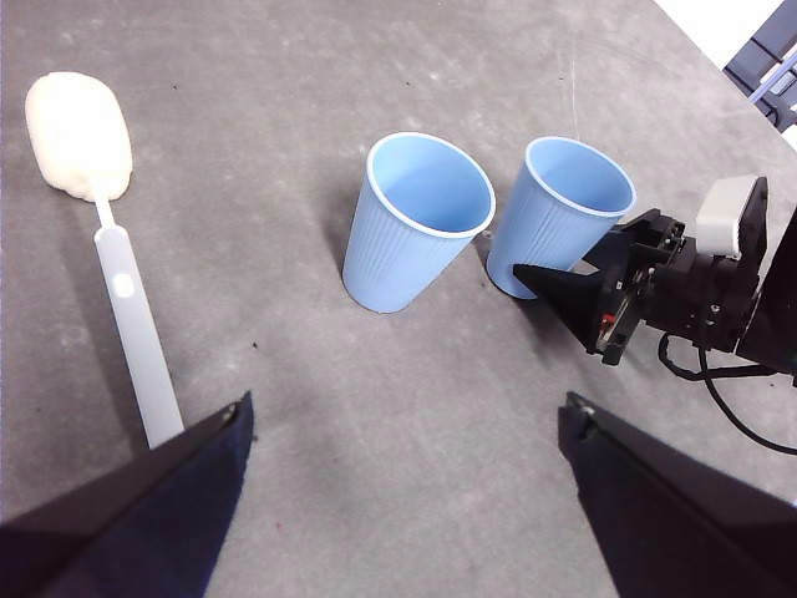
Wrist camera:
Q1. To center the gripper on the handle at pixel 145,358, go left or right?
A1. Left

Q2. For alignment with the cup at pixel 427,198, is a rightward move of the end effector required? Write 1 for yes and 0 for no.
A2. 1

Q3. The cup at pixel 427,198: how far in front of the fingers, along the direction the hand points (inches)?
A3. 11.2 inches

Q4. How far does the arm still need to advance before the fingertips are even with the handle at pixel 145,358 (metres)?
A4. 0.169 metres

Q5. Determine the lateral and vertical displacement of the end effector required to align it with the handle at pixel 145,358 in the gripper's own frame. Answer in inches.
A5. Left 5.7 inches, down 2.7 inches

